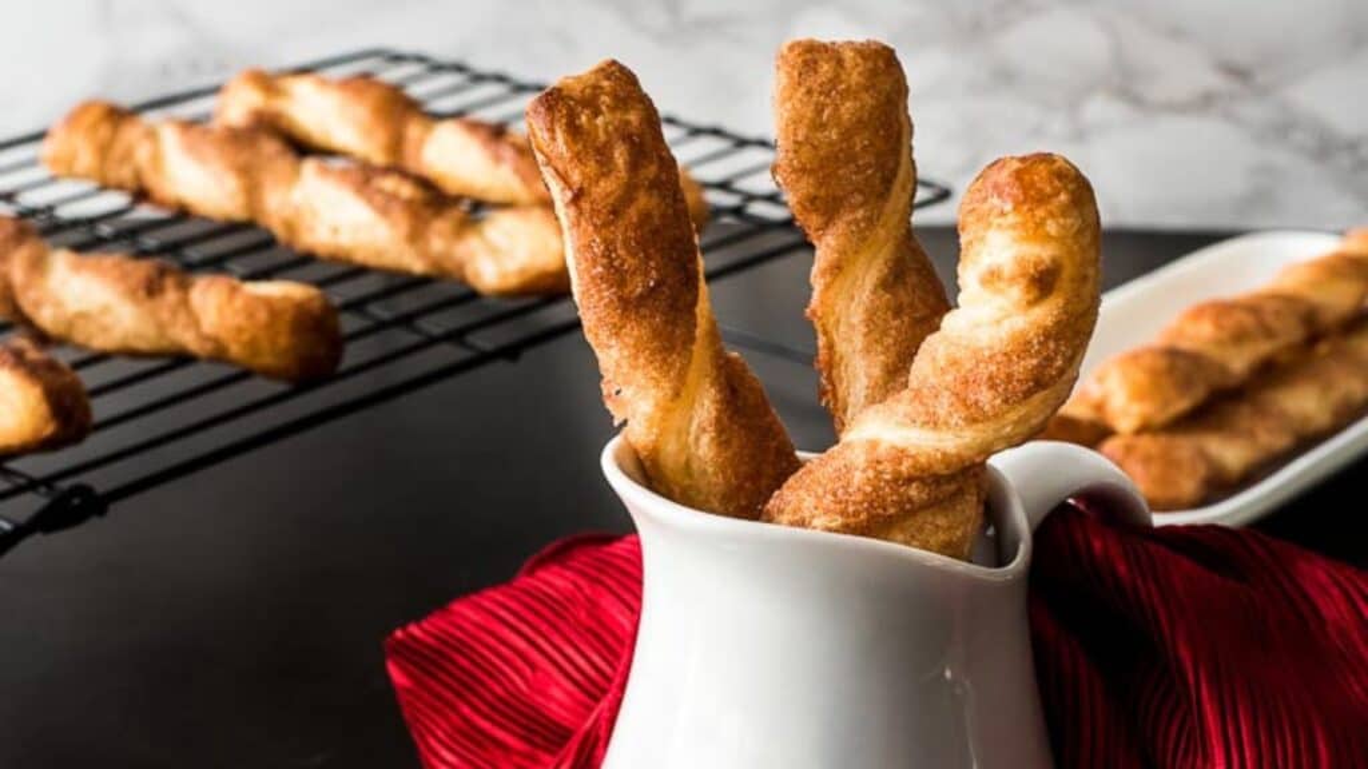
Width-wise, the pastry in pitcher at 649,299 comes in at 24 mm.
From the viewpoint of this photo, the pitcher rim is 588 mm away.
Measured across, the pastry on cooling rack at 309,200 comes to 30 mm.
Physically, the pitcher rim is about 77 mm in length.
